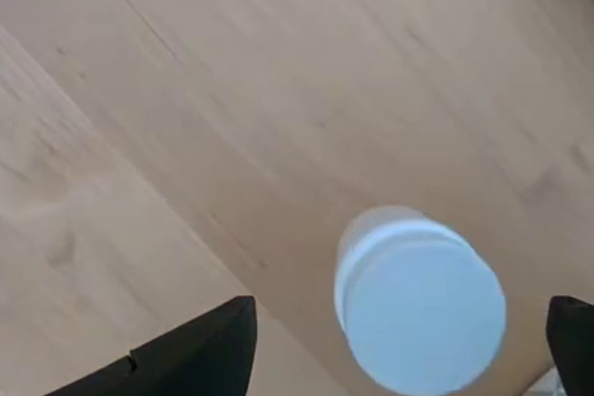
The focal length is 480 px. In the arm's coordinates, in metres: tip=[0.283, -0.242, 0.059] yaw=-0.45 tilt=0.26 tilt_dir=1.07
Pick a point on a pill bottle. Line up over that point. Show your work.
Pill bottle: pixel (418, 303)
Spot straight below the gripper: (400, 313)
Error right in the image ≈ 0.003 m
Error up in the image ≈ 0.005 m
Image right, in the arm's axes = (cos(yaw), sin(yaw)) = (cos(-0.45), sin(-0.45)) = (0.900, -0.435)
Image up, in the arm's axes = (-sin(yaw), cos(yaw)) = (0.435, 0.900)
Move = error right × image right + error up × image up = 0.003 × (0.900, -0.435) + 0.005 × (0.435, 0.900) = (0.005, 0.003) m
Target = tip + move = (0.283, -0.242) + (0.005, 0.003) = (0.288, -0.239) m
Length of the move = √(0.005² + 0.003²) = 0.006 m
Already lined up (within 0.02 m)? 0.006 < 0.02, so yes
